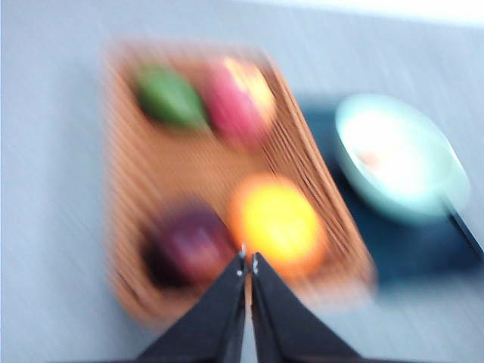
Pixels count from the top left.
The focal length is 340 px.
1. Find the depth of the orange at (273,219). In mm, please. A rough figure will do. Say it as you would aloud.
Two hundred seventy-five millimetres
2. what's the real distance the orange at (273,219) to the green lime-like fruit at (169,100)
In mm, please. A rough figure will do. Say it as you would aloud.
One hundred seventy-six millimetres
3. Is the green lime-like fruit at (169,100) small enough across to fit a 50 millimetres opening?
No
